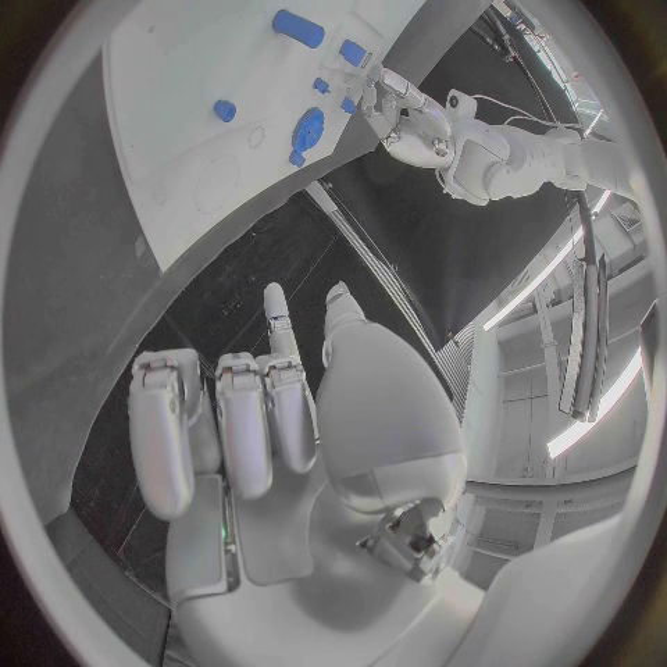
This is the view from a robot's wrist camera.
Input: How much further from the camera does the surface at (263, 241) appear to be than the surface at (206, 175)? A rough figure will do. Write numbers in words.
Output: Sixty-three centimetres.
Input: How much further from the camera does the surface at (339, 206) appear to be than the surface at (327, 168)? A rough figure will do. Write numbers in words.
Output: Seventy-five centimetres.
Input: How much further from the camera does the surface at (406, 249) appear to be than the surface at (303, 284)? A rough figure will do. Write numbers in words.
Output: Twenty-six centimetres.
